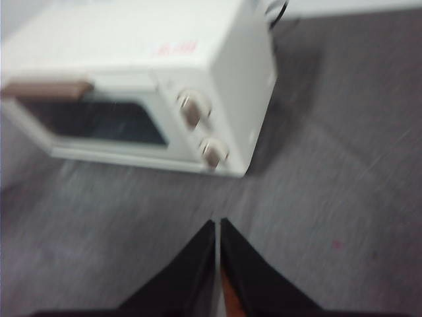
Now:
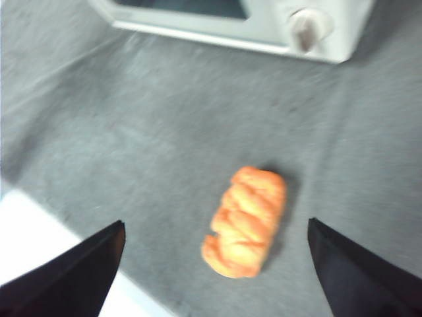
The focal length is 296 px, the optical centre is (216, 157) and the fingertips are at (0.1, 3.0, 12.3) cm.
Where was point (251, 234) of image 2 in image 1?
out of view
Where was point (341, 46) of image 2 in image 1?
[239, 164]
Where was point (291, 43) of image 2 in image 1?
[203, 163]
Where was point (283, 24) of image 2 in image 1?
[195, 149]
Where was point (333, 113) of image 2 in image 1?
[243, 214]
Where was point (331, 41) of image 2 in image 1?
[231, 161]
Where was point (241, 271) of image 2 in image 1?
out of view
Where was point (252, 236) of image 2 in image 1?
out of view
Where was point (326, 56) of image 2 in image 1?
[230, 172]
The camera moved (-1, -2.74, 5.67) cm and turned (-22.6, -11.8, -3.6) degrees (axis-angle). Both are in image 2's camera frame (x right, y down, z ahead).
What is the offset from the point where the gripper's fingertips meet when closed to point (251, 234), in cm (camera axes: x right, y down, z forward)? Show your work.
In image 1: out of view, so can't triangulate
Depth by eye ≈ 27.3 cm
Right of the camera = (x − centre x) × depth ÷ focal length = (251 − 216) × 27.3 ÷ 296 = 3.2 cm
Down from the camera = (y − centre y) × depth ÷ focal length = (234 − 157) × 27.3 ÷ 296 = 7.1 cm
Offset = (right, down, depth) − fingertips = (3.2, 7.1, 27.3) − (0.1, 3.0, 12.3) = (3.1, 4.1, 15.0) cm
Between the fingers? no
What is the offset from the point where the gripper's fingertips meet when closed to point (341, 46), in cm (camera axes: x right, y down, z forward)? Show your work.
In image 1: (239, 164)
Lens distortion: small
Corrected for the turn = (239, 164) rotated by (22.6, 11.8, 3.6) degrees = (311, 43)
Shift in x = 311 − 341 = -30 px
Pixels from centre = 311 − 216 = 95 px
Depth = (focal length × move right − pixels from centre × move ahead) ÷ shift = (296 × (-1) − 95 × 5.67) ÷ (-30) = (-296 − 538.65) ÷ (-30) = -834.65 ÷ (-30) = 27.8 cm
Right of the camera ≈ 11.6 cm
Down from the camera ≈ -10.3 cm
Offset = (right, down, depth) − fingertips = (11.6, -10.3, 27.8) − (0.1, 3.0, 12.3) = (11.5, -13.3, 15.5) cm
Between the fingers? no
